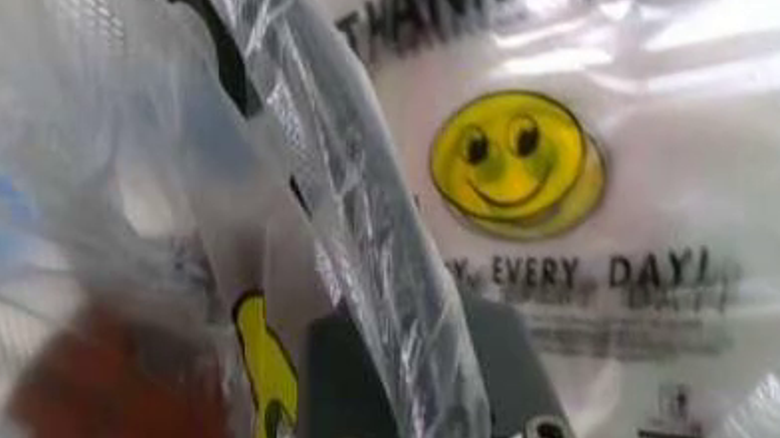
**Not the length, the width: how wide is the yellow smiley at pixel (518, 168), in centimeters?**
roughly 9.0 cm

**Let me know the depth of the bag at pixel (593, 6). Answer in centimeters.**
roughly 33.9 cm

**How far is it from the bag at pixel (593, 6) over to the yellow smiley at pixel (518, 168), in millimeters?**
roughly 81 mm

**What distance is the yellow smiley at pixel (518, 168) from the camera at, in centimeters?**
roughly 39.2 cm

